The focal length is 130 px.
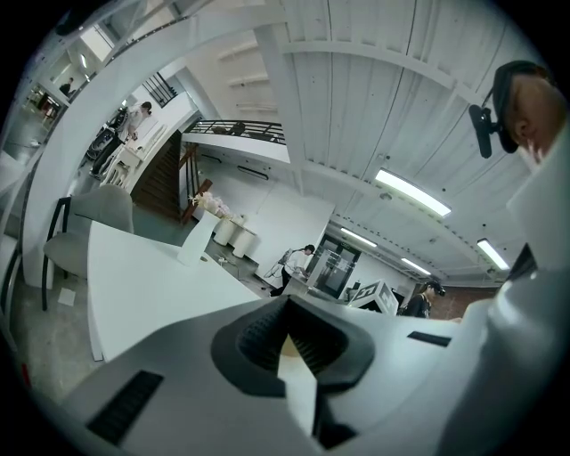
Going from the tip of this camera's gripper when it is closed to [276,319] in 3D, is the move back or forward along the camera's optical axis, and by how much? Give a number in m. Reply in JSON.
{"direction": "back", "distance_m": 0.024}

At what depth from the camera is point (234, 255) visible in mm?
3203

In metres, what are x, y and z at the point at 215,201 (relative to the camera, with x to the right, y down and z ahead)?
(-0.282, -0.107, 0.502)

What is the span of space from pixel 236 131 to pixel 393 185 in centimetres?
460.5

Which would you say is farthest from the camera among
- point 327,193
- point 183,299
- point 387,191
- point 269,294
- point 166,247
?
point 327,193

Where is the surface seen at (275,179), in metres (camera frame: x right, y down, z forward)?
(-0.324, -1.530, 4.059)

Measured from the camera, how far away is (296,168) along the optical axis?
9.106ft

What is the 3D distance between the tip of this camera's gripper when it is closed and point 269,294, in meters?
3.06

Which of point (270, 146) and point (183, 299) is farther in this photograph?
point (270, 146)

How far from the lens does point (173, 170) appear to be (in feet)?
10.25

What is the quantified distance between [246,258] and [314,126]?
3.35 m

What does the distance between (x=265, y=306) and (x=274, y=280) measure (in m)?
3.41

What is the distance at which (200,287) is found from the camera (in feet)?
1.31

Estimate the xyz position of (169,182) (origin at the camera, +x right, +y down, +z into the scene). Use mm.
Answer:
(-3180, -1264, 2898)

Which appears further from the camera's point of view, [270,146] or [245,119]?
[245,119]

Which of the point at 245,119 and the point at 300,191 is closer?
the point at 300,191

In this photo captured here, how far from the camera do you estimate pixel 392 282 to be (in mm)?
3886

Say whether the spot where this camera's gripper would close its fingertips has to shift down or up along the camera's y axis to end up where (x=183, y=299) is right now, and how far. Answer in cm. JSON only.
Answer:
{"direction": "down", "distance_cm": 14.2}

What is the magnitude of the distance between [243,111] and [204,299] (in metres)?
5.96

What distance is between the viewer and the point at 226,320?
0.06 m

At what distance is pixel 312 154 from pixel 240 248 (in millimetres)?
2731

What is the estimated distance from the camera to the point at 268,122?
351.5 cm

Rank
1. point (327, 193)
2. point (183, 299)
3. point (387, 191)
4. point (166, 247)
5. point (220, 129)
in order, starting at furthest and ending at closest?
point (220, 129), point (327, 193), point (387, 191), point (166, 247), point (183, 299)

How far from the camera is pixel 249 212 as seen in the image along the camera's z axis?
3.87 meters

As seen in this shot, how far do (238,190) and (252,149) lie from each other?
148.1 centimetres

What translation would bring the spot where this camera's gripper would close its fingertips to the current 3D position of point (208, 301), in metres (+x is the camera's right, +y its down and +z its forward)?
(-0.248, 0.175, 0.245)

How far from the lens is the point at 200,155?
422.1 centimetres
